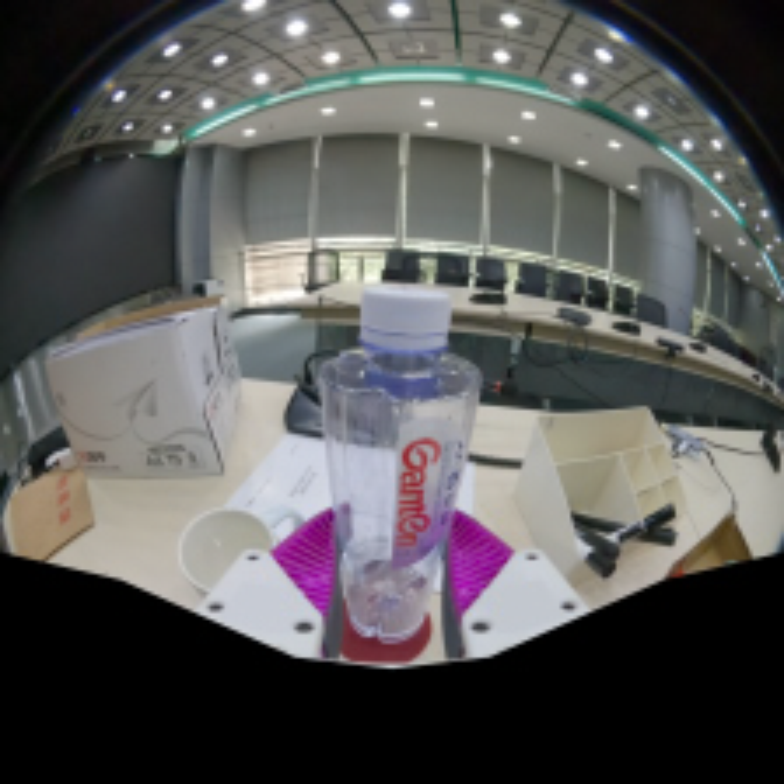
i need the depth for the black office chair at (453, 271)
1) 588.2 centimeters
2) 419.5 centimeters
2) 419.5 centimeters
